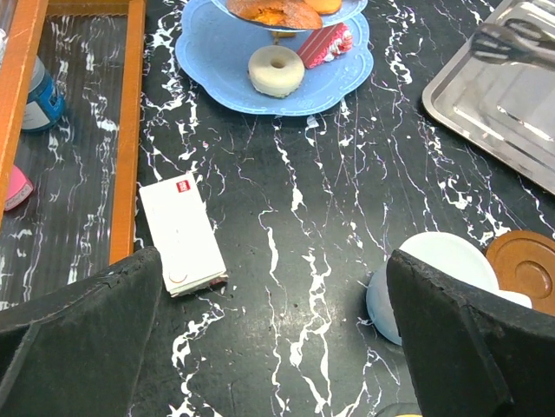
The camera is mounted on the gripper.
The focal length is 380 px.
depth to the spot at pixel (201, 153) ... 43.6 centimeters
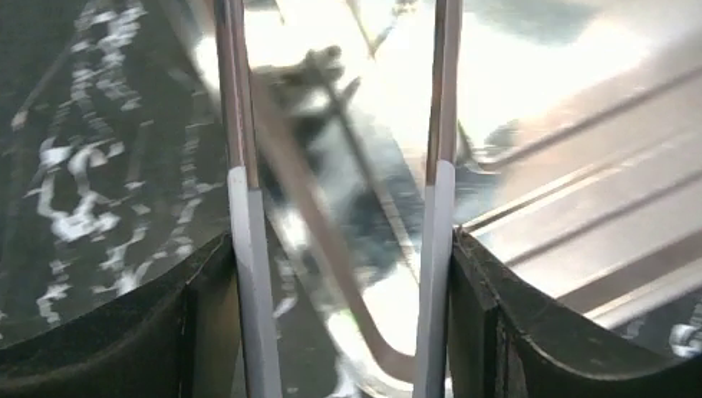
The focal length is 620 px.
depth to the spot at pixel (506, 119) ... 26.5 centimeters
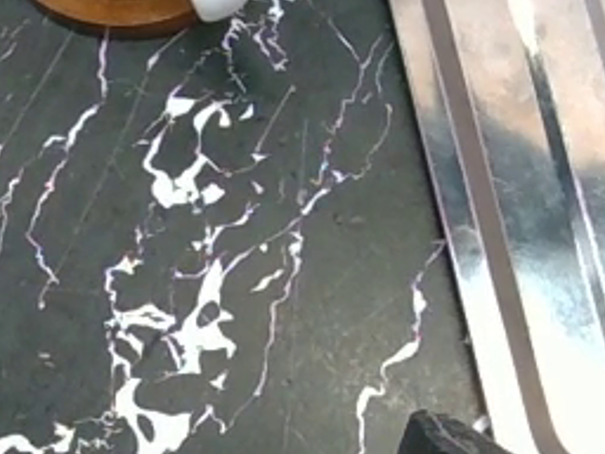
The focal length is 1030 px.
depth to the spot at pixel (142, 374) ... 33.8 centimeters
